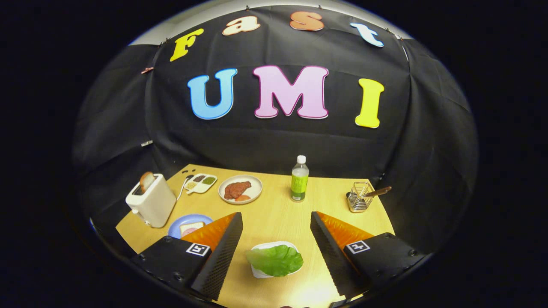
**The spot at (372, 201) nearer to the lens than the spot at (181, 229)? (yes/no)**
No.

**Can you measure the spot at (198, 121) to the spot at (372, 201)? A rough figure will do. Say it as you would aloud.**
One thousand thirty millimetres.

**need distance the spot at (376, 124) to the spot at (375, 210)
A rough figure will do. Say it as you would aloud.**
Four hundred seventy-six millimetres.

